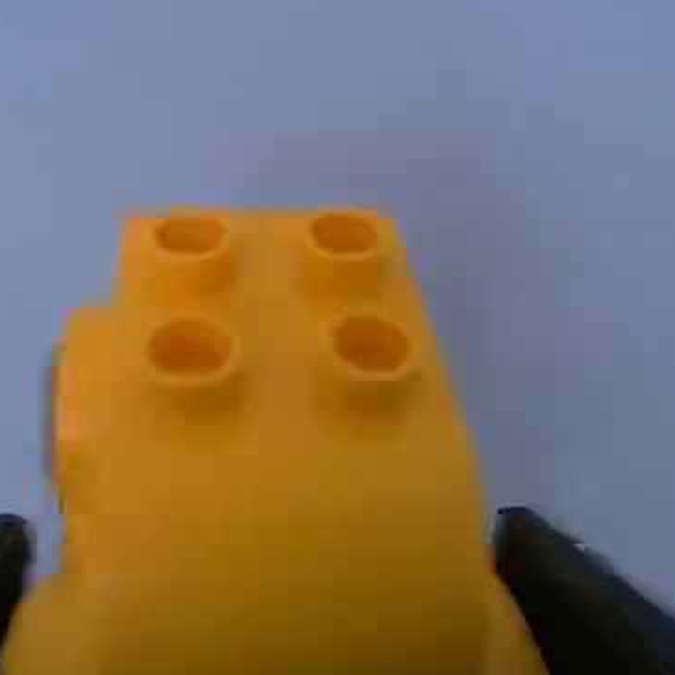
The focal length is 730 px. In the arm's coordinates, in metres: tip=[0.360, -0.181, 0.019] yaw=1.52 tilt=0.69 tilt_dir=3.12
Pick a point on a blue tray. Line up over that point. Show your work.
Blue tray: pixel (564, 50)
Spot straight below the gripper: (273, 518)
Offset right in the picture ≈ 0.071 m
Offset up in the picture ≈ 0.107 m
Picture right, in the arm's axes = (cos(yaw), sin(yaw)) = (cos(1.52), sin(1.52)) = (0.051, 0.999)
Picture up, in the arm's axes = (-sin(yaw), cos(yaw)) = (-0.999, 0.051)
Move = offset right * picture right + offset up * picture up = 0.071 * (0.051, 0.999) + 0.107 * (-0.999, 0.051) = (-0.103, 0.076) m
New position = tip + move = (0.360, -0.181) + (-0.103, 0.076) = (0.257, -0.105) m
Length of the move = sqrt((-0.103)^2 + 0.076^2) = 0.128 m
Lined up before the move (within 0.02 m)? 0.128 >= 0.02, so no
